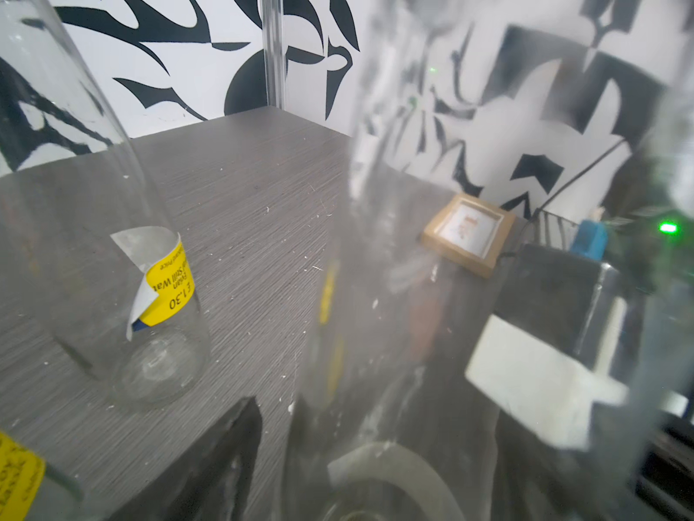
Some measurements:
> Along the viewing direction, how far away is the spot at x=78, y=297? [metres]
0.158 meters.
> Is the spot at x=667, y=443 nearer to the camera than the spot at x=166, y=489, or the other way round?
The spot at x=166, y=489.
> Could you check which is nearer to the camera, the spot at x=136, y=268 or the spot at x=546, y=468?
The spot at x=546, y=468.
> I'd like the distance from the camera to the spot at x=116, y=201. [metres]
0.156 meters.
> please estimate depth for the spot at x=92, y=140
[metres]
0.142 meters.
> Estimate the real-world distance between the spot at x=116, y=201 and the spot at x=667, y=443. [metres]
0.256 meters.
